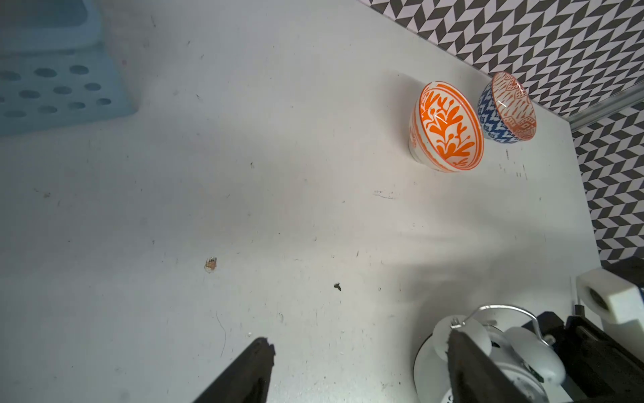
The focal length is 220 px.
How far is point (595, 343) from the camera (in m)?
0.210
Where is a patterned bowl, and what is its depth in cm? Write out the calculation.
Location: (446, 135)
Endpoints: (445, 171), (448, 83)
Span in pixels = √((448 − 445)² + (171 − 83)²) = 88 px
Actual span ≈ 12.5 cm
Distance = focal length × actual span ÷ span in pixels = 220 × 12.5 ÷ 88 = 31.2 cm
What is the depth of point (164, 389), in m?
0.172
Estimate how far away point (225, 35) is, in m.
0.255
